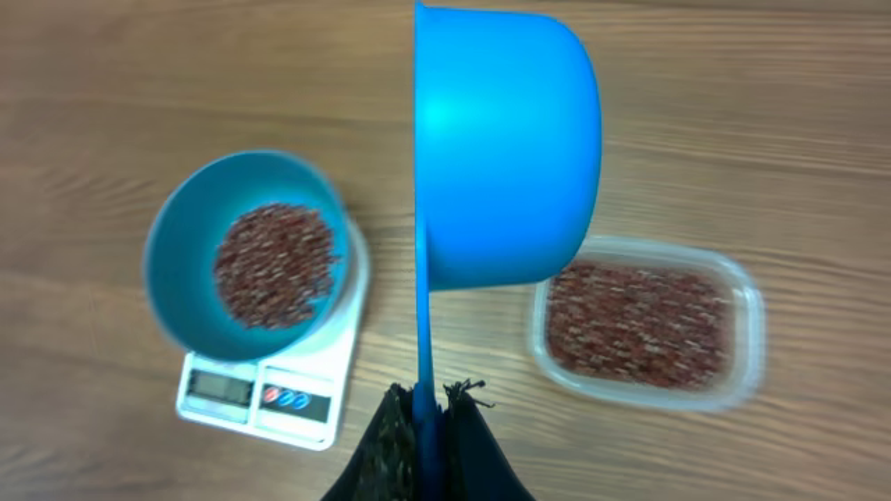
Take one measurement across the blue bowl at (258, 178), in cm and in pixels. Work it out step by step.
Actual size ≈ 15.8 cm
Opposite edges: (178, 187), (315, 324)
Apparent size = √((315 − 178)² + (324 − 187)²) = 194 px
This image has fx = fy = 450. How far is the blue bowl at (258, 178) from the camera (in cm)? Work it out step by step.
Distance from the camera = focal length × actual size ÷ apparent size = 450 × 15.8 ÷ 194 = 36.6 cm
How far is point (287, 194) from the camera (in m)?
0.41
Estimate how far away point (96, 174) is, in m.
0.50
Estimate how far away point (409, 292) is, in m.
0.43
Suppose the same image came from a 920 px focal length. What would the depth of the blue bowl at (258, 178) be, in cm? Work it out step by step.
Distance from the camera = focal length × actual size ÷ apparent size = 920 × 15.8 ÷ 194 = 74.9 cm
